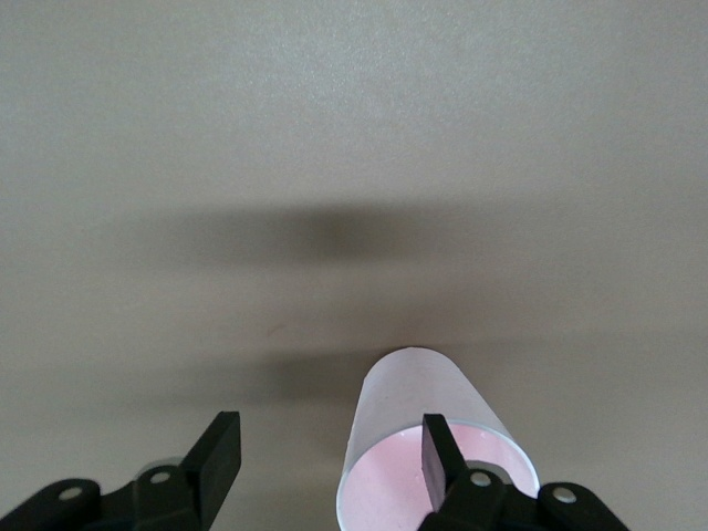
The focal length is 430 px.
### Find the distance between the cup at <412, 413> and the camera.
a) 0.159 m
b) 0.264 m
a) 0.159 m

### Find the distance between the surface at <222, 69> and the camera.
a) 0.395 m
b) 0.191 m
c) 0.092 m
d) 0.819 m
b) 0.191 m

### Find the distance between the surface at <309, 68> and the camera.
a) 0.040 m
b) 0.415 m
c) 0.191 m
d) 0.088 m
c) 0.191 m

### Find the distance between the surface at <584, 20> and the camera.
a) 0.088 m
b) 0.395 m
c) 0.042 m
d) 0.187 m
d) 0.187 m

